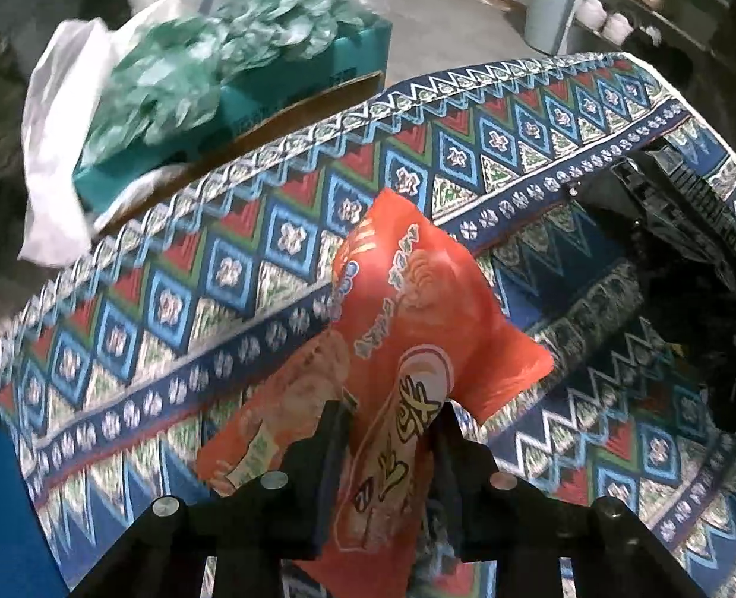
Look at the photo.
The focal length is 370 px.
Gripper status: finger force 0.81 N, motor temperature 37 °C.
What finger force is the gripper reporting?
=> 0.81 N
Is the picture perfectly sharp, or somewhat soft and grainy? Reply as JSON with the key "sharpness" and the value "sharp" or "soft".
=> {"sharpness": "soft"}
distance from the surface at (325, 377) to the patterned tablecloth seen at (245, 250)? (in mm) Number only.
=> 94
From where the camera stands, is the patterned tablecloth seen at (245, 250) or the surface at (182, 477) closer?
=> surface at (182, 477)
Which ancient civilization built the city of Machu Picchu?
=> Machu Picchu was built by the Inca.
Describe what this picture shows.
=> A black two-fingered gripper is at a shiny red-orange packet on a cloth with a bold geometric pattern, with a teal box and plastic bags nearby.
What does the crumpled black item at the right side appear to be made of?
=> It appears to be made of thin, shiny plastic.
